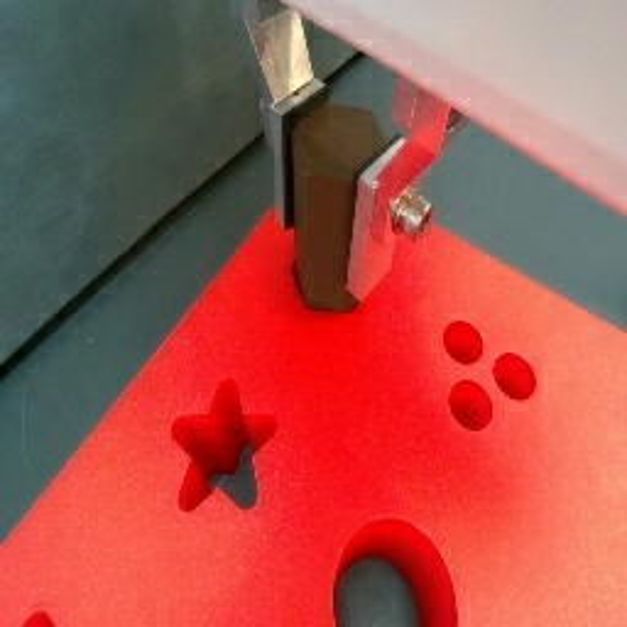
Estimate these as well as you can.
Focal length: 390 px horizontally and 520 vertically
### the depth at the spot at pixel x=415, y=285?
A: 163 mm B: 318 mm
A

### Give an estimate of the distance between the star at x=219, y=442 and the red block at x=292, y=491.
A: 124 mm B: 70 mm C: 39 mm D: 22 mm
C

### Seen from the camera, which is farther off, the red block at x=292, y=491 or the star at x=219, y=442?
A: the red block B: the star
B

